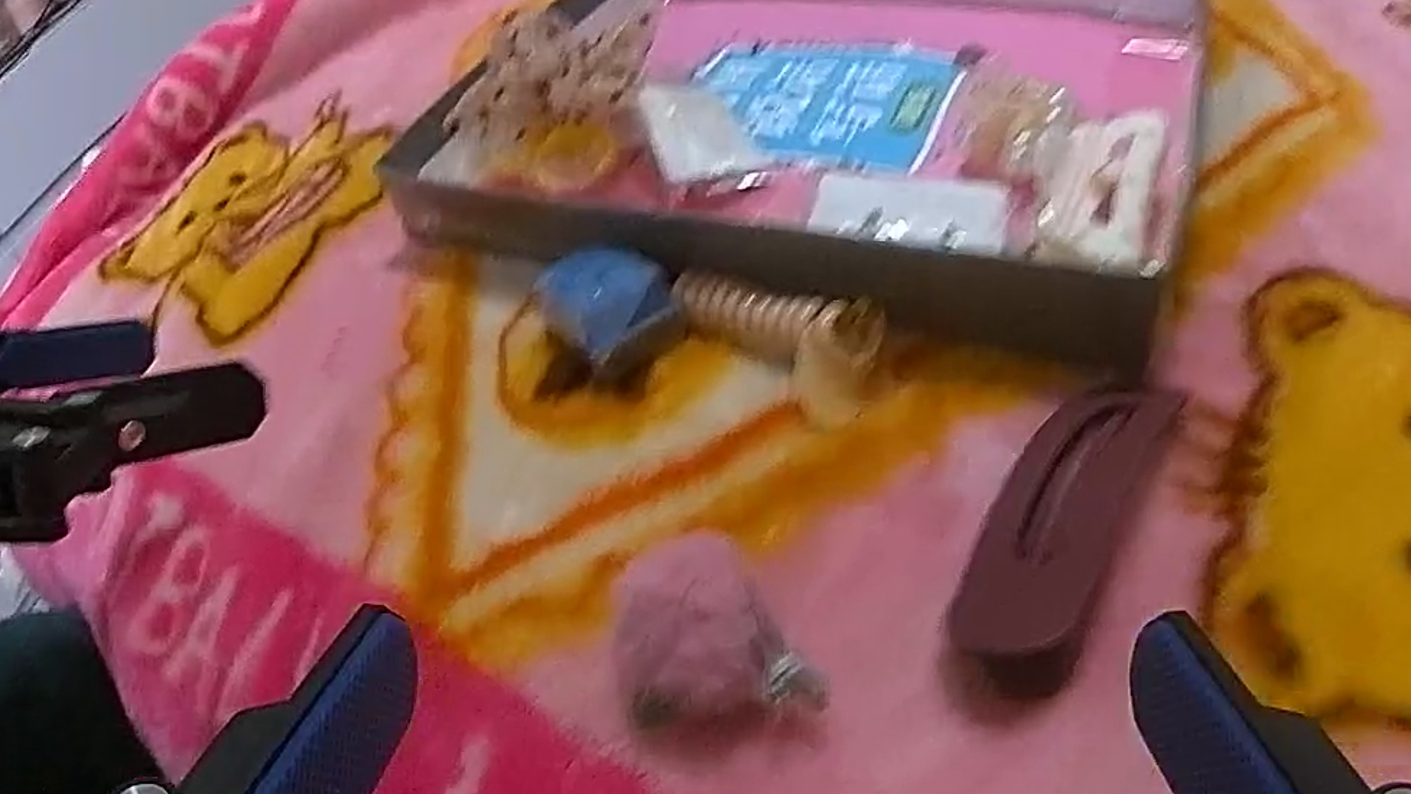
Based on the photo, is the blue cube seen at <605, 300> narrow enough to grip with fingers that open to 3 inches? (yes/no)
Yes.
Getting the blue cube seen at <605, 300> to the maroon hair clip means moving it which way on screen, right or left?
Right.
To get to the blue cube seen at <605, 300>, what vertical direction in the photo does the maroon hair clip need to move in?
Up.
